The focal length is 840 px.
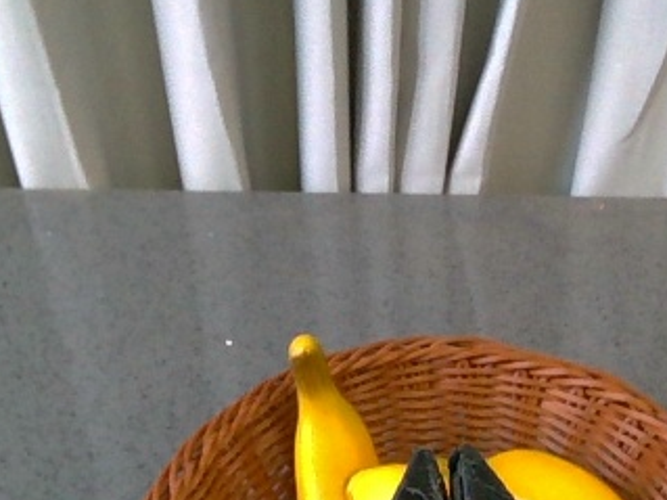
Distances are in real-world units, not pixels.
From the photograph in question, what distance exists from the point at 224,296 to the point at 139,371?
8.8 cm

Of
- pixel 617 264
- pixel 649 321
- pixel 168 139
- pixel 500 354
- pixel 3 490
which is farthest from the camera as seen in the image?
pixel 168 139

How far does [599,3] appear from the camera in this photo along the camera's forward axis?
0.604 meters

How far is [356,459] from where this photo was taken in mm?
323

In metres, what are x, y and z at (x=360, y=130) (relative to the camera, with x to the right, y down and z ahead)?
(0.022, -0.093, 0.656)

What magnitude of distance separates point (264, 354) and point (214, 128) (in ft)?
0.757

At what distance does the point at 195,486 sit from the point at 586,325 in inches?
11.24

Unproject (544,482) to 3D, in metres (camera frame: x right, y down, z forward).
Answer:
(0.087, 0.096, 0.336)

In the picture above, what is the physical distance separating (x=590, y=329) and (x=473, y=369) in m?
0.157

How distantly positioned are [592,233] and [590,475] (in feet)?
1.011

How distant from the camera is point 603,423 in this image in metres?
0.359

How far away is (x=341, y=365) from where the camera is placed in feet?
1.259

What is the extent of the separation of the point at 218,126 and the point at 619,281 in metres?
0.325

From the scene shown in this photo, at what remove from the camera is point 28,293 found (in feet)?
1.877

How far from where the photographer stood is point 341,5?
23.85 inches

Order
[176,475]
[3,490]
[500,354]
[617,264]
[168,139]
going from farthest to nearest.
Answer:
[168,139] → [617,264] → [3,490] → [500,354] → [176,475]

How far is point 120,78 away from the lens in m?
0.687

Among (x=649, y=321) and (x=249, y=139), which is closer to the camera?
(x=649, y=321)

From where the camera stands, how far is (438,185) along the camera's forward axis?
26.32 inches

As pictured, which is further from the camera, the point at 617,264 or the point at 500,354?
the point at 617,264

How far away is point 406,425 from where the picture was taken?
0.392 meters

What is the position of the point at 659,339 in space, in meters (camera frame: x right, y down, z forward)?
(0.201, 0.055, 0.500)

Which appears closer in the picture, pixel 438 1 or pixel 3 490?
pixel 3 490
